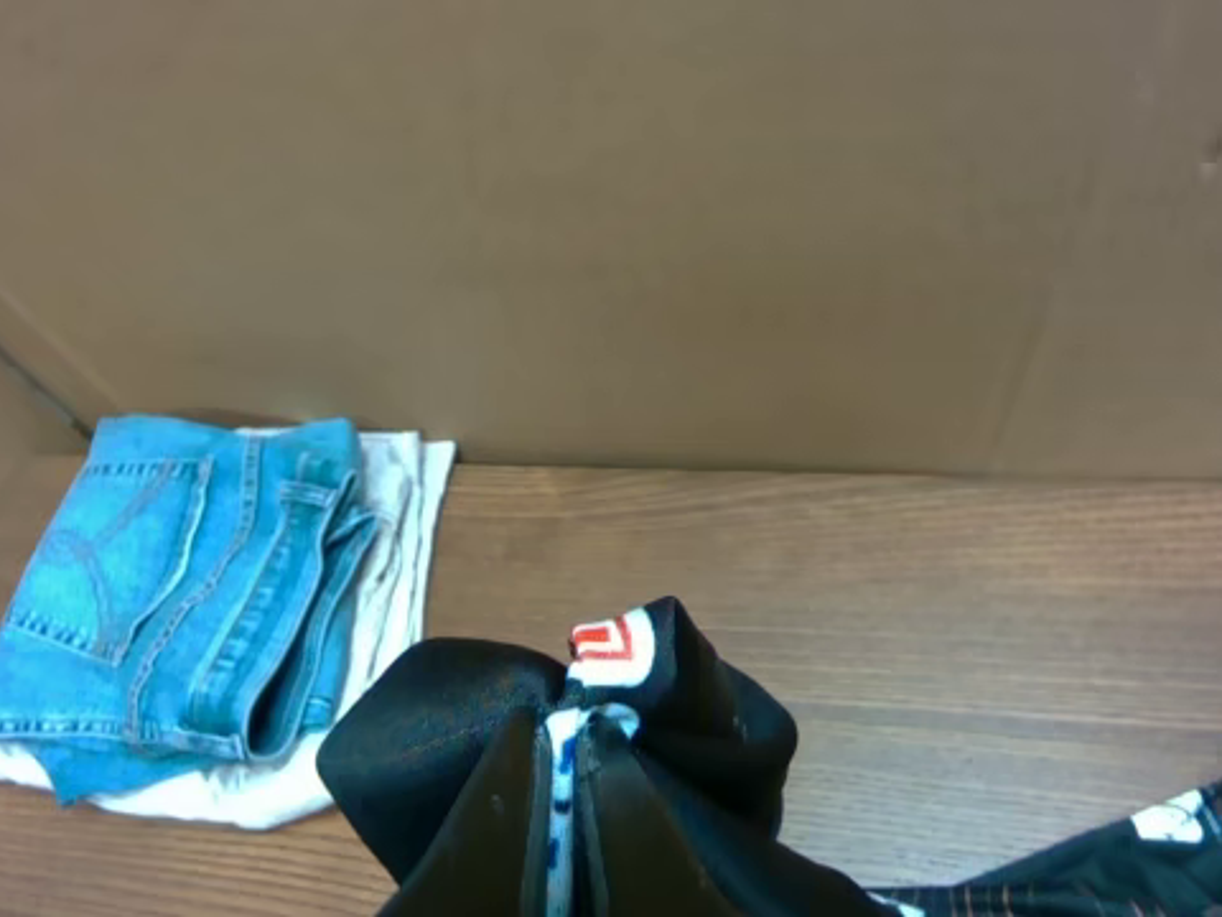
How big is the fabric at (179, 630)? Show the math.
True span ≈ 22.9 cm
Endpoints: (176, 773), (185, 421)
Span in pixels = sqrt((185 - 176)^2 + (773 - 421)^2) = 352 px
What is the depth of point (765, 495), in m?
0.567
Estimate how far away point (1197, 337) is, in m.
0.416
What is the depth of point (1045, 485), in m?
0.530
